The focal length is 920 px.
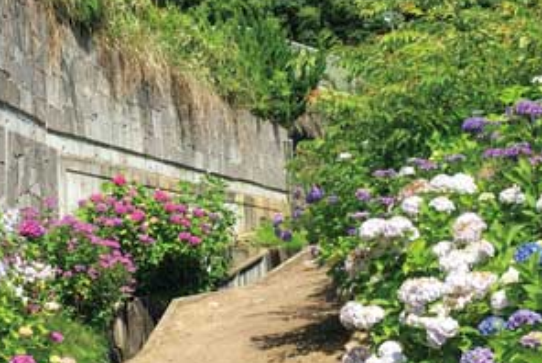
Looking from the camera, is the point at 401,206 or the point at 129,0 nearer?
the point at 401,206

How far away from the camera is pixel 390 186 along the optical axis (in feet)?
19.2

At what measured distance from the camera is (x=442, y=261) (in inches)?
135

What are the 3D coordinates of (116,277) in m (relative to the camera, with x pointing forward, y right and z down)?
(7.79, -1.32, 0.82)

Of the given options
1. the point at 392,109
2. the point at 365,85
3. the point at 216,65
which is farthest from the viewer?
the point at 216,65

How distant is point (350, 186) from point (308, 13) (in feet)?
84.5

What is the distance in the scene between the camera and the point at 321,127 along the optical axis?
19.6 meters

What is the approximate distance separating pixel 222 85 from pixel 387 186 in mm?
9632

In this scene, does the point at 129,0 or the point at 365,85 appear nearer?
the point at 365,85

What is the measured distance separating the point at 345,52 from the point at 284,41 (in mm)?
9708

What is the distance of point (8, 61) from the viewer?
8338 mm

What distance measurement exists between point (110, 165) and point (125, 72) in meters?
1.29

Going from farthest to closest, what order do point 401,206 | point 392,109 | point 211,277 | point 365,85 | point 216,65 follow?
point 216,65 > point 211,277 > point 365,85 > point 392,109 > point 401,206

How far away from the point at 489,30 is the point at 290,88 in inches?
409

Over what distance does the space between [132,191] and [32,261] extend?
3430 mm

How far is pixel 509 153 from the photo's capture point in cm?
448

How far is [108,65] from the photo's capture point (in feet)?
35.7

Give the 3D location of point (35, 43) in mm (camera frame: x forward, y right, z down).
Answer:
(8954, -2327, -1375)

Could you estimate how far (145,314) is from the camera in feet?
30.3

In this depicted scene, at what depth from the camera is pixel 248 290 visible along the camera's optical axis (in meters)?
10.5

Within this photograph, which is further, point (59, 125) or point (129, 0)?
point (129, 0)

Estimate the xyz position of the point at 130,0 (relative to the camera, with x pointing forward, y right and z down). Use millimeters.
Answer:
(11955, -1830, -2361)

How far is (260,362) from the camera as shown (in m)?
6.88
